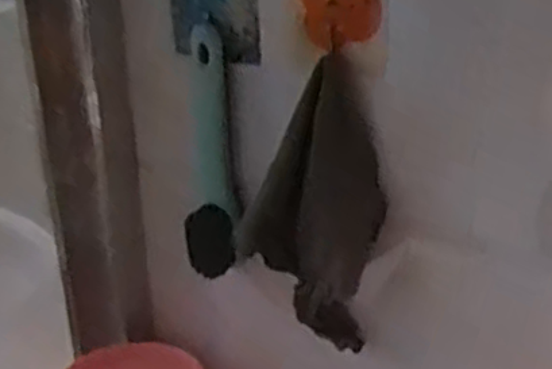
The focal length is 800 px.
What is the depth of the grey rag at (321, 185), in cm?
59.0
